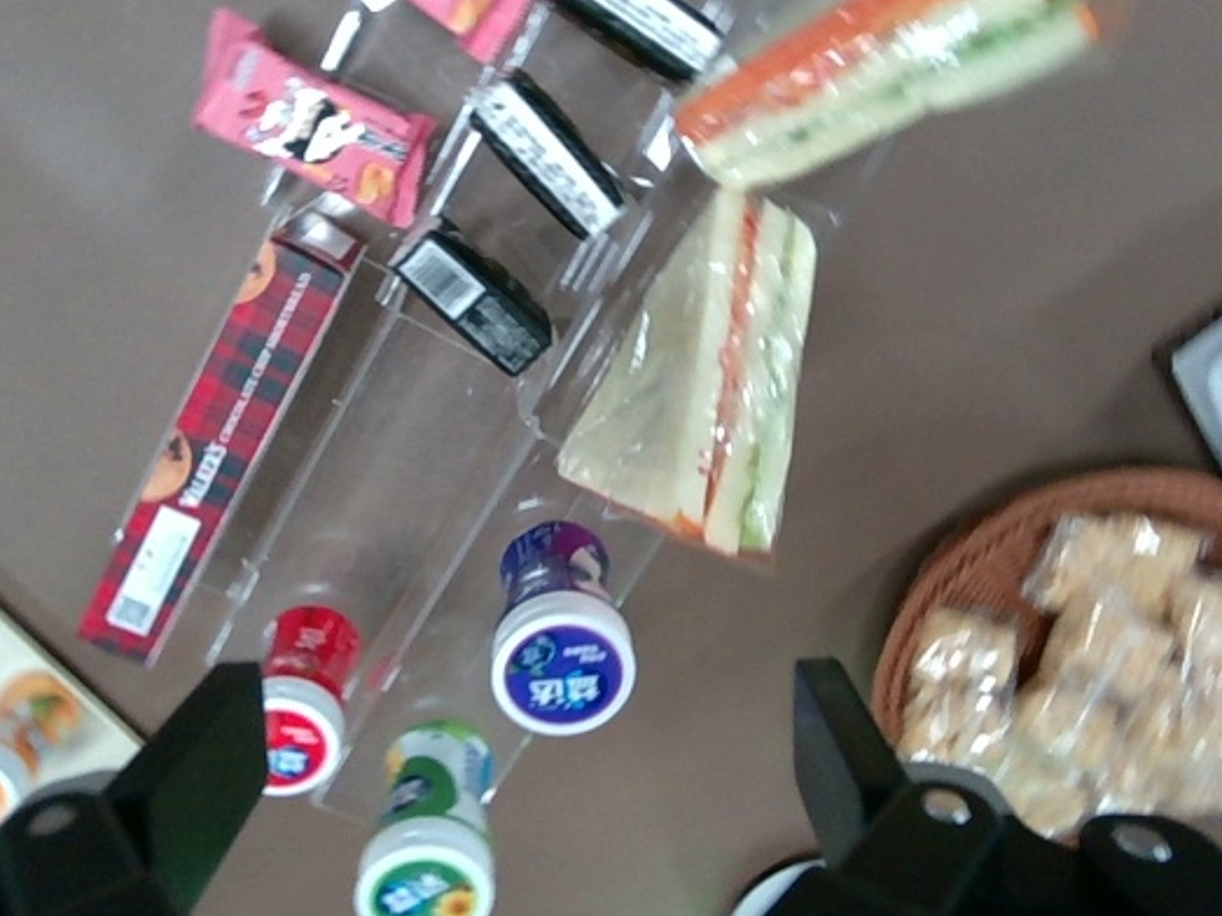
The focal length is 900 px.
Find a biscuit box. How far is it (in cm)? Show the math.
Position in the image: (286, 304)
Edge pixels: (176, 420), (256, 460)
Apparent span = √((256 - 176)² + (460 - 420)²) = 89 px
Physical span ≈ 4.1 cm
Depth = focal length × physical span / apparent span = 900 × 4.1 / 89 = 41.5 cm
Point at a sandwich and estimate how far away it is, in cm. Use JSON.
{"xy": [681, 438], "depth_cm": 30.6}
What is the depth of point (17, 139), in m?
0.489
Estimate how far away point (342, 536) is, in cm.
55.3
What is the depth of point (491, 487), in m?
0.548
